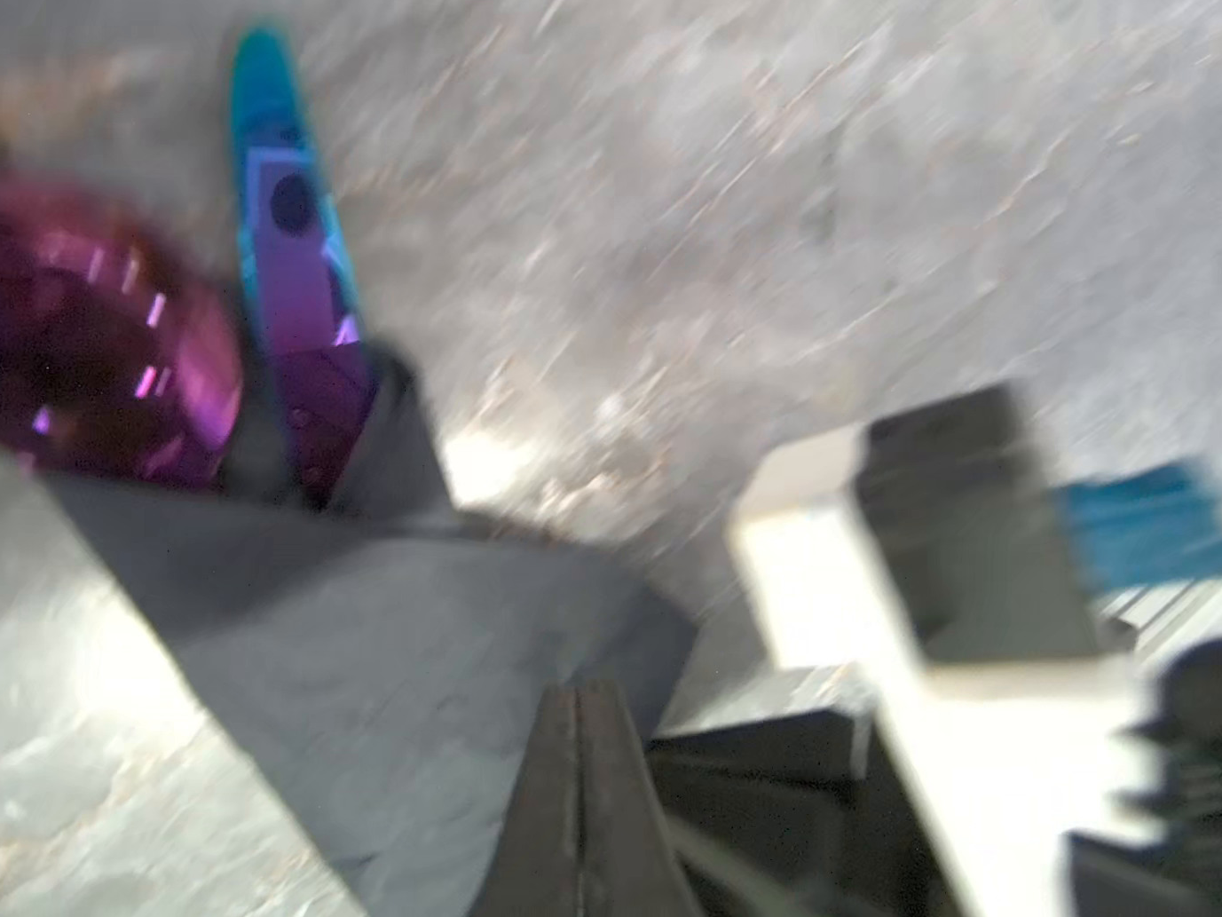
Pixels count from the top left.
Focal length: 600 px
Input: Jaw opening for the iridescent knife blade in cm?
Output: 2
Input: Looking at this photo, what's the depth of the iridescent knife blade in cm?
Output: 11
